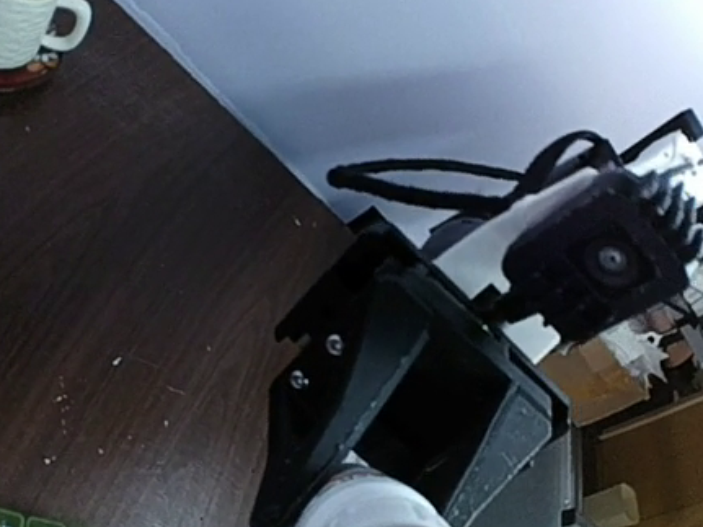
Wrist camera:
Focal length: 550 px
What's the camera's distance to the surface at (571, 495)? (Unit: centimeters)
82.8 cm.

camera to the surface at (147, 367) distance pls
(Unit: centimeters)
43.4 cm.

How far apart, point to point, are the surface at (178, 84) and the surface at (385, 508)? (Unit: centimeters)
63.5 cm.

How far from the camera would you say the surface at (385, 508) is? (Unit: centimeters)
9.3 cm.

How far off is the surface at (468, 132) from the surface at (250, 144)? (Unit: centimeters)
27.9 cm.

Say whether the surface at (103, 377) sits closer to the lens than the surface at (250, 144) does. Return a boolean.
True

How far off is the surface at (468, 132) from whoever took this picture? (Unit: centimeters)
68.4 cm.

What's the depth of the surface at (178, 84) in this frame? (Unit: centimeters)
62.7 cm.

